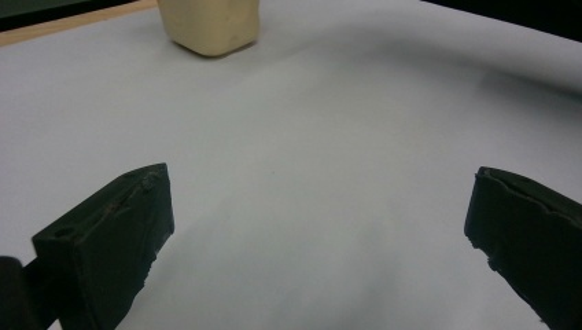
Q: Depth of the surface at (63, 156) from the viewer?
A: 20.0 centimetres
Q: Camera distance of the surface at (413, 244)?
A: 17.0 centimetres
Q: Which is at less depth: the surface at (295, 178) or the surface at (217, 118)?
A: The surface at (295, 178)
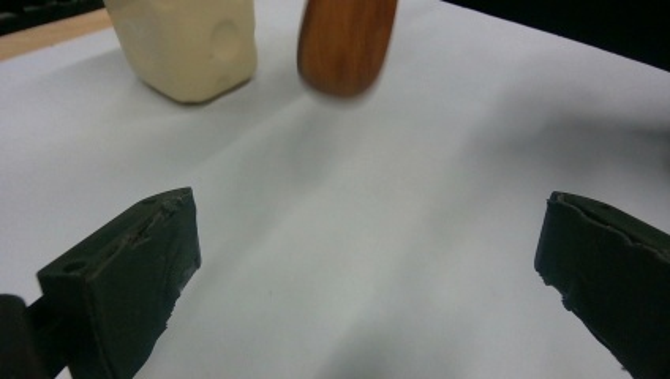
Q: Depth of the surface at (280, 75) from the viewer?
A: 31.2 centimetres
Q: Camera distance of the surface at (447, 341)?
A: 16.4 centimetres
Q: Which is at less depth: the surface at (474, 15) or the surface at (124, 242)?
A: The surface at (124, 242)
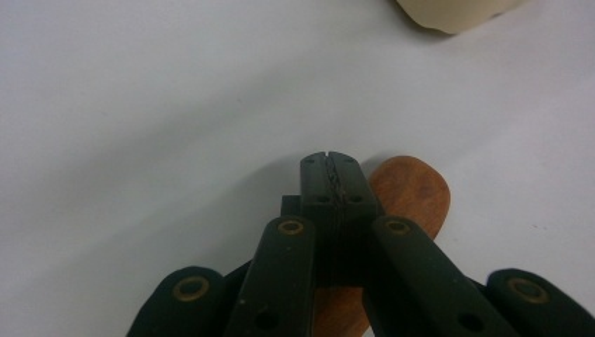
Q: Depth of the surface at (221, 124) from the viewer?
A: 12.6 centimetres
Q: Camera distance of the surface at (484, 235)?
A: 11.8 centimetres
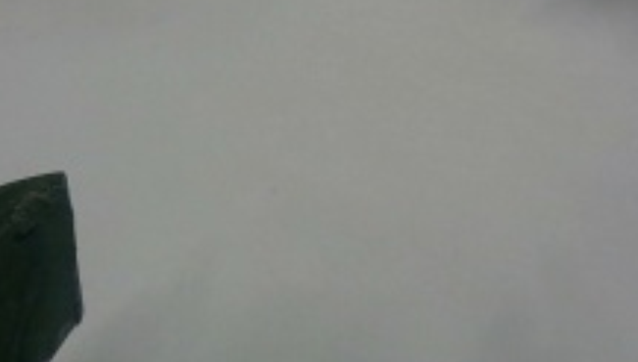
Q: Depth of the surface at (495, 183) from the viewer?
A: 21.0 centimetres
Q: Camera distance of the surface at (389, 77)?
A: 24.9 centimetres
